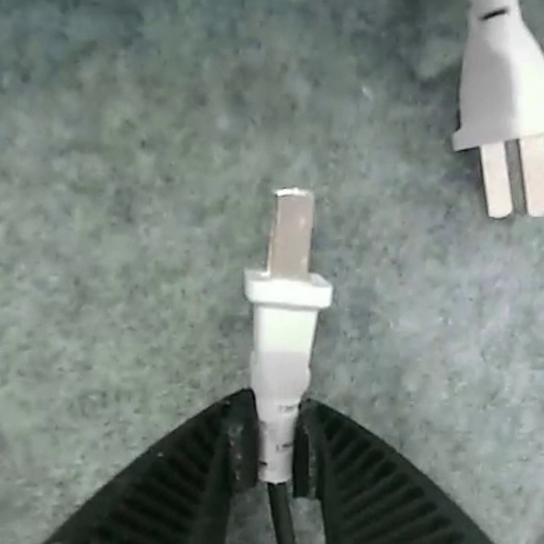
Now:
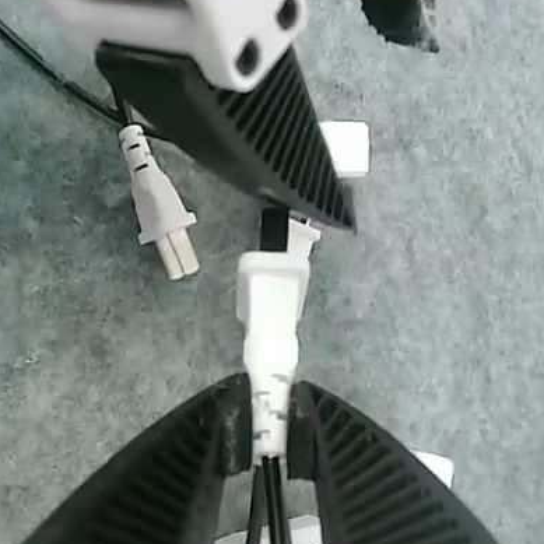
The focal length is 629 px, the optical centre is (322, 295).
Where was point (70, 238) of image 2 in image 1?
[352, 121]
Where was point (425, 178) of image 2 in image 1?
out of view
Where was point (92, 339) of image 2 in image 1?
[356, 292]
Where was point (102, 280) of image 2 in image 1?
[386, 199]
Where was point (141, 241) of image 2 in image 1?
[457, 144]
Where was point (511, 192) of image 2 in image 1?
out of view
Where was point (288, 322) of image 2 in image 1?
moved
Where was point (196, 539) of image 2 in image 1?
on the gripper
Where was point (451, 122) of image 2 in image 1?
out of view
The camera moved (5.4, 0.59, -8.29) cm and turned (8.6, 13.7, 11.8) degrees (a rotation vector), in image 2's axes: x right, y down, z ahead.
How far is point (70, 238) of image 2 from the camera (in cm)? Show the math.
Match in image 1: (352, 121)
Lens distortion: small
Without the rotation = (352, 121) rotated by (-8.6, -13.7, -11.8) degrees = (176, 229)
Disparity in x = 176 − 70 = 106 px
Pixels from centre = 176 − 322 = -146 px
Depth = (focal length × move right − pixels from centre × move ahead) / disparity = (629 × 5.4 − (-146) × (-8.29)) / 106 = (3396.6 − 1210.34) / 106 = 2186.26 / 106 = 20.6 cm
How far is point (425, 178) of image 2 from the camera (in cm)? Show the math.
Match in image 1: out of view, so can't triangulate
Depth ≈ 30.7 cm
